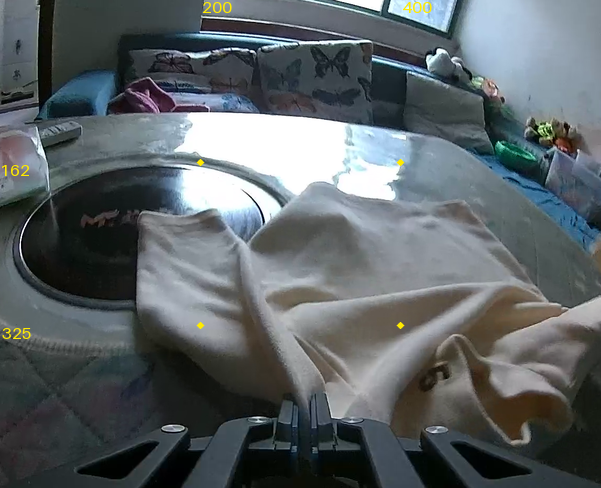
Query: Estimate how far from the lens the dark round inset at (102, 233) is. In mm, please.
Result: 303 mm.
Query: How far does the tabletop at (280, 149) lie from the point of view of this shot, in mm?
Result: 518 mm.
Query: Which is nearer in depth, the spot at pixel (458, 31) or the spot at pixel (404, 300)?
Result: The spot at pixel (404, 300).
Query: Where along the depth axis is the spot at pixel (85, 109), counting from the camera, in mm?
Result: 1087 mm.
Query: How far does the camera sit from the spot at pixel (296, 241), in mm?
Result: 325 mm.
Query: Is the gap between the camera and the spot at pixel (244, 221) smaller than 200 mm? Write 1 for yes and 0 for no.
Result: 0
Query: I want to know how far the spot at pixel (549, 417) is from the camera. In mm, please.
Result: 172 mm.
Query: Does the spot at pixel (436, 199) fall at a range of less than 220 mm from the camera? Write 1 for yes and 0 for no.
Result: 0
